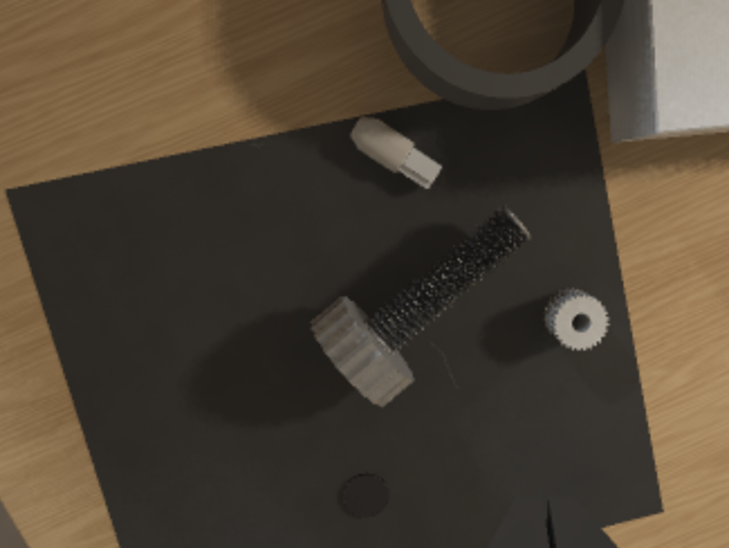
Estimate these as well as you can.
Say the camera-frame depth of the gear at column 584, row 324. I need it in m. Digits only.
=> 0.335
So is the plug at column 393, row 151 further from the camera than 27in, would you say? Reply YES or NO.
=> NO
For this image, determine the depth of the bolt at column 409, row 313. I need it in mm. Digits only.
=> 321
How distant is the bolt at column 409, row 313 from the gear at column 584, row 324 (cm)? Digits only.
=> 8.2
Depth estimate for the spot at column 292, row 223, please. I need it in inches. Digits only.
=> 13.7
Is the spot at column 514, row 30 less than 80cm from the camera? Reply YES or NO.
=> YES
